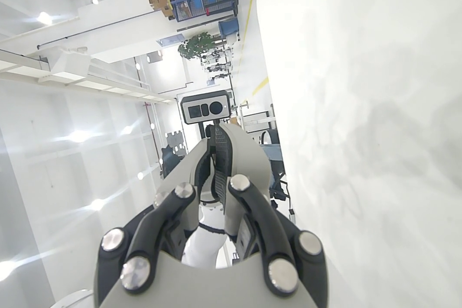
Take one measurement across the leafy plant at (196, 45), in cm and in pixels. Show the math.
Physical size ≈ 100.5 cm
Edge pixels: (181, 55), (211, 37)
Apparent size = √((211 - 181)² + (55 - 37)²) = 35 px
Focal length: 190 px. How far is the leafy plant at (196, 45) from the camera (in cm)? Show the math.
Depth = focal length · physical size / apparent size = 190 · 100.5 / 35 = 545.6 cm
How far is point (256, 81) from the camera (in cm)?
421.0
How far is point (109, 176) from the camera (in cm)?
522.1
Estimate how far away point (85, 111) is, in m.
5.100
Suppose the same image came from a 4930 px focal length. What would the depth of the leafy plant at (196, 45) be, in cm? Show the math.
Depth = focal length · physical size / apparent size = 4930 · 100.5 / 35 = 14156.1 cm
